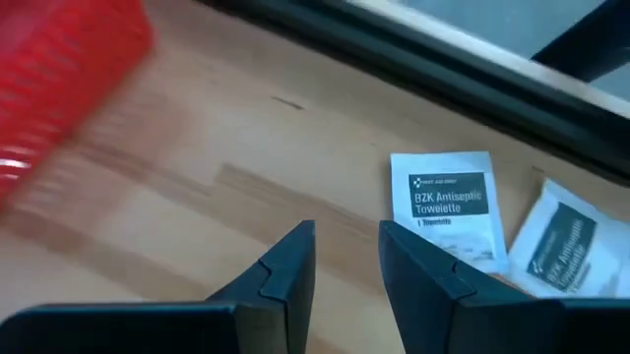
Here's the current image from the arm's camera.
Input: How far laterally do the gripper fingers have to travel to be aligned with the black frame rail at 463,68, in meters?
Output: right: 0.054 m
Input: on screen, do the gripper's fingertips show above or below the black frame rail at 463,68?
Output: below
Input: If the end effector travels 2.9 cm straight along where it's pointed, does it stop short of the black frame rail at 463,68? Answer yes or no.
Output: yes
